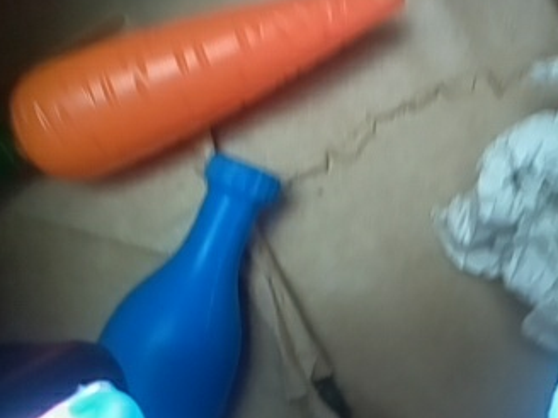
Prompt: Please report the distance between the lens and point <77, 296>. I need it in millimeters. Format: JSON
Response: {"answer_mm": 154}

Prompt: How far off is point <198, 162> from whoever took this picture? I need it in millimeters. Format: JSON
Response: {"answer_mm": 149}

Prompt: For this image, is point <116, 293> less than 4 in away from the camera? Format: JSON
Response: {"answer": false}

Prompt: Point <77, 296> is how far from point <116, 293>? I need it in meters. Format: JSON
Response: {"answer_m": 0.011}

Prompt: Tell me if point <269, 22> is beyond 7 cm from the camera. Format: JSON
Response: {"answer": true}

